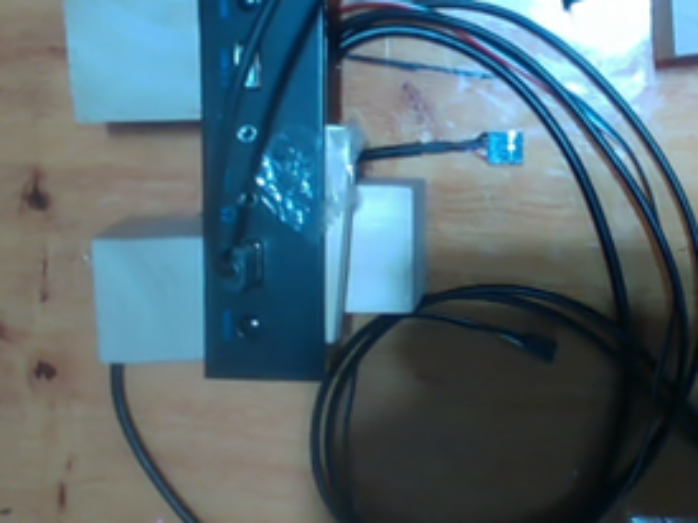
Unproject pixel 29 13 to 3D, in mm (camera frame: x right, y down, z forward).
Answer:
(-127, -99, 481)

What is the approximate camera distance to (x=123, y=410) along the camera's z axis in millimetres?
499

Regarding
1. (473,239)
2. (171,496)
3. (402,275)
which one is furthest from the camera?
(171,496)

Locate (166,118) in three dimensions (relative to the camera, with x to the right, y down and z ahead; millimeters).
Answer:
(-66, -52, 428)

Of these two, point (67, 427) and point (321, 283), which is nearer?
point (321, 283)

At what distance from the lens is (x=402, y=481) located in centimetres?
48.8

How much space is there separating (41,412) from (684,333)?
273 mm

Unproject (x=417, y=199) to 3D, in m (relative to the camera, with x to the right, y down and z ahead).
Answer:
(0.025, -0.023, 0.427)

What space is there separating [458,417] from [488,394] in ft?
0.054

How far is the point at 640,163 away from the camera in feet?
1.485

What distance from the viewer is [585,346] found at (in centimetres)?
46.8

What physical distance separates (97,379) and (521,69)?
0.220m

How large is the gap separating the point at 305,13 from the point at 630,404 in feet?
0.689

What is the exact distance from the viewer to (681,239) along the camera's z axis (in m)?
0.455

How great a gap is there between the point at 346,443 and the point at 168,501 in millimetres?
81

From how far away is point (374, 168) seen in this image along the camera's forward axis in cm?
46.9

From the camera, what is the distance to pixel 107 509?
0.508 m

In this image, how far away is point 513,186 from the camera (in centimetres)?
46.2

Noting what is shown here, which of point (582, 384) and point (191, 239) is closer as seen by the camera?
point (191, 239)

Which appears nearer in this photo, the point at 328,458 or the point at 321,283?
the point at 321,283

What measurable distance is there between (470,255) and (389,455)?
93 millimetres

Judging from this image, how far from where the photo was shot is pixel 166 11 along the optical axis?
0.421 metres

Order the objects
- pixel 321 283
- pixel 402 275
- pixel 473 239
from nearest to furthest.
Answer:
pixel 321 283
pixel 402 275
pixel 473 239
